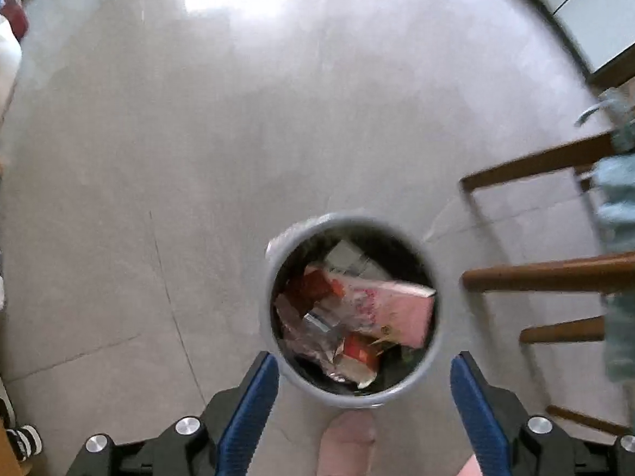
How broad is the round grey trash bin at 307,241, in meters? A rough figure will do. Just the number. 0.22
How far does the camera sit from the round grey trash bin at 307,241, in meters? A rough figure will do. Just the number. 0.41
